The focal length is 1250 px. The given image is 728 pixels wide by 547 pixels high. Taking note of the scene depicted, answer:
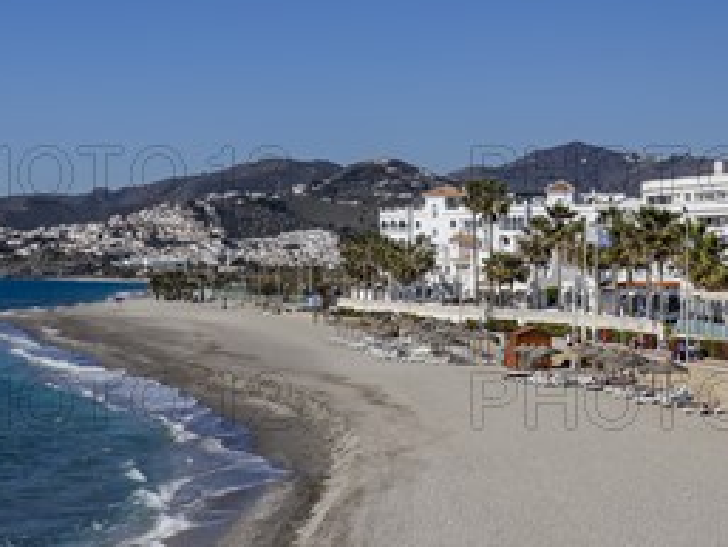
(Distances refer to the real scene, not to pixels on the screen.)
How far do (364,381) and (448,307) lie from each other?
29594 millimetres

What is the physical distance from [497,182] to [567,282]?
7.97m

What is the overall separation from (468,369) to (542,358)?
16.5 ft

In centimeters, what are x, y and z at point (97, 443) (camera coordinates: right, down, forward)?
(-711, 457, 3280)

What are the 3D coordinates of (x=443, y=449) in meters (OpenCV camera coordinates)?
(1.77, 4.04, 29.27)

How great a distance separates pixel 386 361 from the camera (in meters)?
54.9

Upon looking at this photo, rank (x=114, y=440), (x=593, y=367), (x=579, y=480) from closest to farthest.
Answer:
(x=579, y=480)
(x=114, y=440)
(x=593, y=367)

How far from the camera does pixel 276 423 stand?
37.5 metres

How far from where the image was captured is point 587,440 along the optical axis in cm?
2990

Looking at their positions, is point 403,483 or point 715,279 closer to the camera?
point 403,483

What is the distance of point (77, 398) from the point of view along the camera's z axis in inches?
1743

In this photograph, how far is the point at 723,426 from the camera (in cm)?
3226

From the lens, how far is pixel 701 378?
36.9m

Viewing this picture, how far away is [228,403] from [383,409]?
7.37 m

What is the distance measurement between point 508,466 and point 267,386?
2088cm

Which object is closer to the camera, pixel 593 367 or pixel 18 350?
pixel 593 367

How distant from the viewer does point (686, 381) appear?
127ft

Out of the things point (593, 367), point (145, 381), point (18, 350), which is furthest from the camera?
point (18, 350)

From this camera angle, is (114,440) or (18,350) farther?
(18,350)

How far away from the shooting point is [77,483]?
87.7 feet

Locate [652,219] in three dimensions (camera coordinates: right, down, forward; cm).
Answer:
(1209, -230, 5520)

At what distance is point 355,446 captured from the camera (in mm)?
31030

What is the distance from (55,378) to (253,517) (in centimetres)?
3137
